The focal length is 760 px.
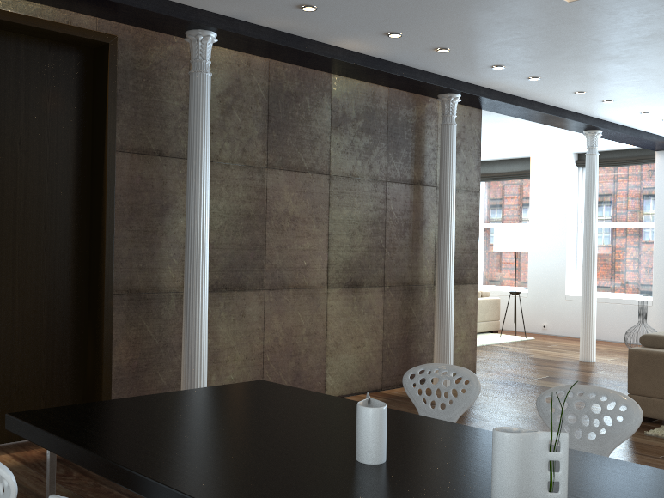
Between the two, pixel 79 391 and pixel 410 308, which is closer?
pixel 79 391

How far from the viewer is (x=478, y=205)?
27.4ft

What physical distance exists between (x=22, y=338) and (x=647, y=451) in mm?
4343

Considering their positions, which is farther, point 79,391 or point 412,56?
point 412,56

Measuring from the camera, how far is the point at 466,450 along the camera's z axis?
240 cm

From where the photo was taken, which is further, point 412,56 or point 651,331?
point 651,331

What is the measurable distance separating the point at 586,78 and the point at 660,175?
15.9 ft

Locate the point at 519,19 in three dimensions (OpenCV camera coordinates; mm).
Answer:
(1317, -1618, 5400)

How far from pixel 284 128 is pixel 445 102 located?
194 cm

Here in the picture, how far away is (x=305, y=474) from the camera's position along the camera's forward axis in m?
2.10

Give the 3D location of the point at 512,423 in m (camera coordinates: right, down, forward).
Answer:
(1.42, 1.38, 6.04)

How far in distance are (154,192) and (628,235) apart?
8.80m

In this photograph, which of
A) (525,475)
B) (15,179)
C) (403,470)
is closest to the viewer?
(525,475)

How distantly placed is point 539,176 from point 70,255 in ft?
30.3

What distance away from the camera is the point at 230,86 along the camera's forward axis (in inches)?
236

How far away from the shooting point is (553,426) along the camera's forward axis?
10.00ft

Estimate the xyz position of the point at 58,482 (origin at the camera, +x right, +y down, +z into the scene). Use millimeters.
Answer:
(-1541, 1321, 4260)

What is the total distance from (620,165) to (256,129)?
25.6 ft

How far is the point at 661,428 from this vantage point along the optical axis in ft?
19.4

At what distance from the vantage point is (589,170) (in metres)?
9.59

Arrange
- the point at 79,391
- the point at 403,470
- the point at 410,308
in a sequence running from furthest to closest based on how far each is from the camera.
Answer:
the point at 410,308, the point at 79,391, the point at 403,470

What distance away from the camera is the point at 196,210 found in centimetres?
545

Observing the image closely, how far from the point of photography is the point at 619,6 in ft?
16.7
